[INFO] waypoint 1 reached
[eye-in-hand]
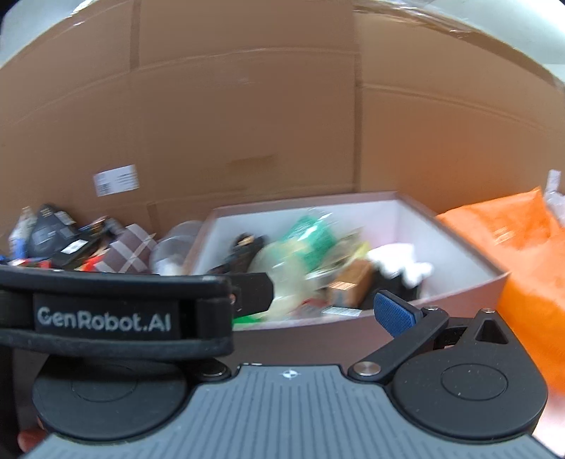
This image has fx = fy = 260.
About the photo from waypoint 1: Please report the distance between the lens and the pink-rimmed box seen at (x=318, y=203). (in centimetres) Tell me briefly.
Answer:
41.7 centimeters, roughly.
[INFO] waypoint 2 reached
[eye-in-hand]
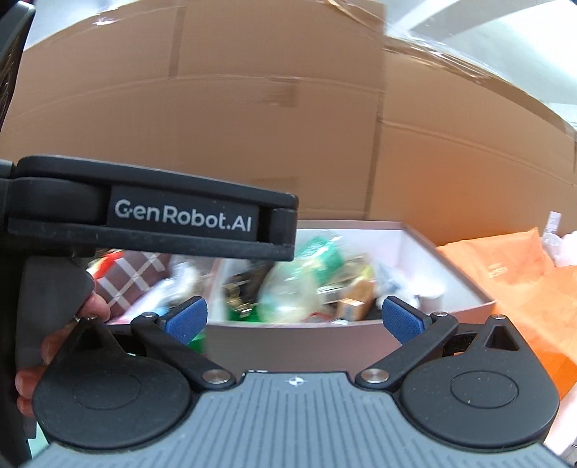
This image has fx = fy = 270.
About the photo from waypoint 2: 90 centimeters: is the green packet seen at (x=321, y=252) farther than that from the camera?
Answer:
no
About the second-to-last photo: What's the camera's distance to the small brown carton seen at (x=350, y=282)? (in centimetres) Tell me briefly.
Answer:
Maybe 26.7 centimeters.
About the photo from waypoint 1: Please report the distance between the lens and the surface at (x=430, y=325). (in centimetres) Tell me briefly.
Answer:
Estimated at 7.6 centimeters.
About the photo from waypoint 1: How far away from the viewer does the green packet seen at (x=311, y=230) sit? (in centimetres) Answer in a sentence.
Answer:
The depth is 36.4 centimeters.
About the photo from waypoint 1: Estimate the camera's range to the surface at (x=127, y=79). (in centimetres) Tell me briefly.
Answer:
30.0 centimeters.
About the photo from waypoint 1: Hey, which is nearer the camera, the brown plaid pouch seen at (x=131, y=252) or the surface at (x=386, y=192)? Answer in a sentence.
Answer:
That's the brown plaid pouch seen at (x=131, y=252).
